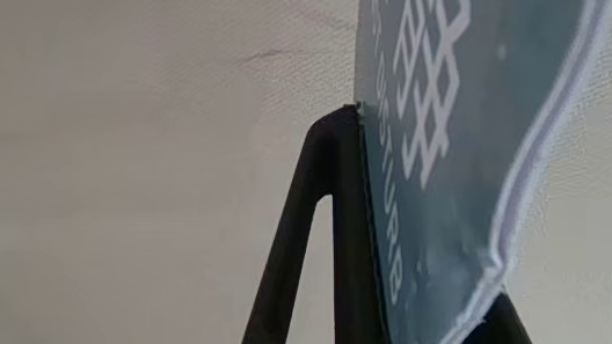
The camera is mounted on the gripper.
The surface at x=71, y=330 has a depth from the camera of 457 mm.
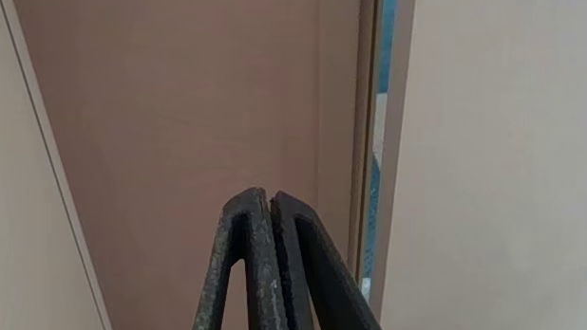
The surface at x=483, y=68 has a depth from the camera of 523 mm.
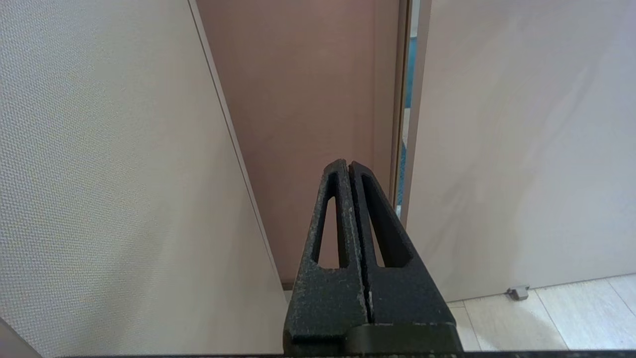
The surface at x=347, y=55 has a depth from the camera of 547 mm.
